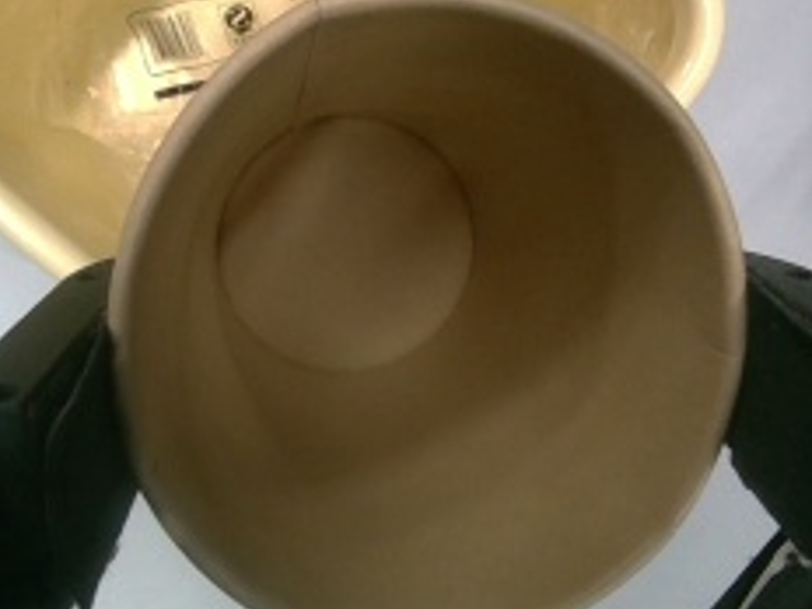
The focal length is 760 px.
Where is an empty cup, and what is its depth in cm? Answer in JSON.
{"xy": [425, 302], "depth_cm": 15.6}
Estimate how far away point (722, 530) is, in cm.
37.1
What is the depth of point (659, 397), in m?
0.086
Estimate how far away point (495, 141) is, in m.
0.113
